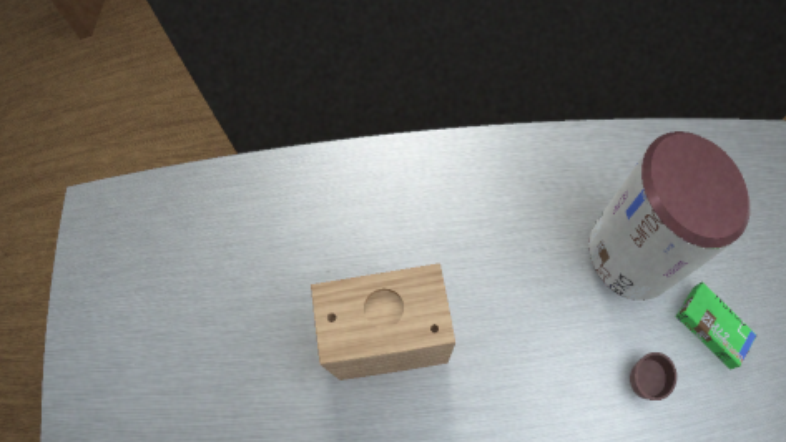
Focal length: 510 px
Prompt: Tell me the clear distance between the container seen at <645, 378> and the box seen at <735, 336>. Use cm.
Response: 3.4 centimeters.

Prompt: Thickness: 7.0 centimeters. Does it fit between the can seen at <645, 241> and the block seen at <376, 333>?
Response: Yes.

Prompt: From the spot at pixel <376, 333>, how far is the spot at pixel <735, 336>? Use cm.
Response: 26.1 centimeters.

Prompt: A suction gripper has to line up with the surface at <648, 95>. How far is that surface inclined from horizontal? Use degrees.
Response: 90 deg.

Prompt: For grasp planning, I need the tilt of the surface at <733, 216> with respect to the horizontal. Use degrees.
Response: 1 deg.

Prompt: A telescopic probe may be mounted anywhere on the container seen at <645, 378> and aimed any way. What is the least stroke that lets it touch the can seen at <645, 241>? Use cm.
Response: 3.9 centimeters.

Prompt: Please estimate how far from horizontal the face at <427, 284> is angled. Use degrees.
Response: 0 deg.

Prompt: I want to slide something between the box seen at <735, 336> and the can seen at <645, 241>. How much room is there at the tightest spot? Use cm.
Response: 1.7 centimeters.

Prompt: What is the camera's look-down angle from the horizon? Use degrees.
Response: 65 deg.

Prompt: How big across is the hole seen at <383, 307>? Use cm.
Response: 2.2 centimeters.

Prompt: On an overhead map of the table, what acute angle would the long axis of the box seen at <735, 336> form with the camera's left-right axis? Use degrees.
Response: 43 deg.

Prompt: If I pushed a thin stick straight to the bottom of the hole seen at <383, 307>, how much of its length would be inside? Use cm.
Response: 0.4 centimeters.

